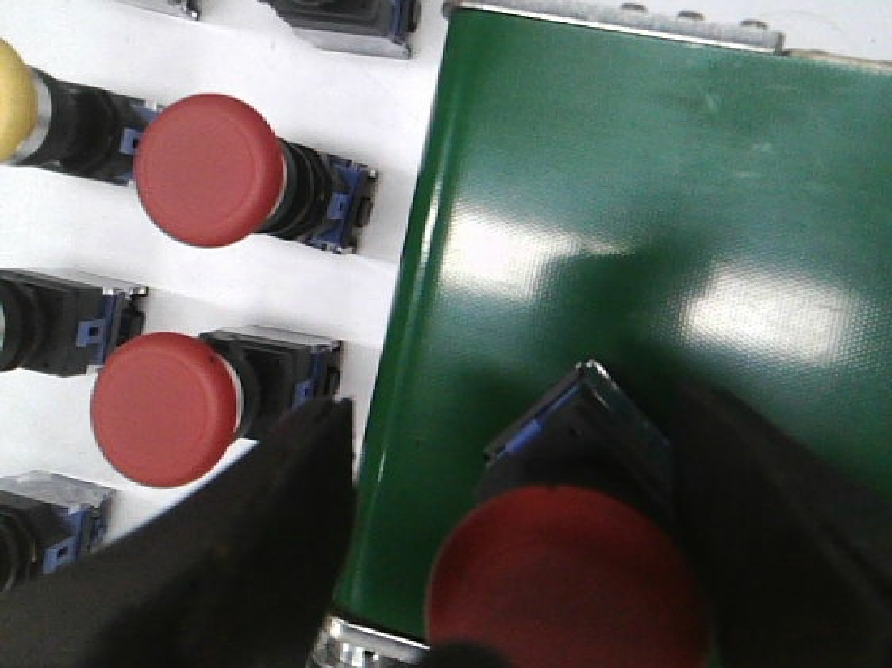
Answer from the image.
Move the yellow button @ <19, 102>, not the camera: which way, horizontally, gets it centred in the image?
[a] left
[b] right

b

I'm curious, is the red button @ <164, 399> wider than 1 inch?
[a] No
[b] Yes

b

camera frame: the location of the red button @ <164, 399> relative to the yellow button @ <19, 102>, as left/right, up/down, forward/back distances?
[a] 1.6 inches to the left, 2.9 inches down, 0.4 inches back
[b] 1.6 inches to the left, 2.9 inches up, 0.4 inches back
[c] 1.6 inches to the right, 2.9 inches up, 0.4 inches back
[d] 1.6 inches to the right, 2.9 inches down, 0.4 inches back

d

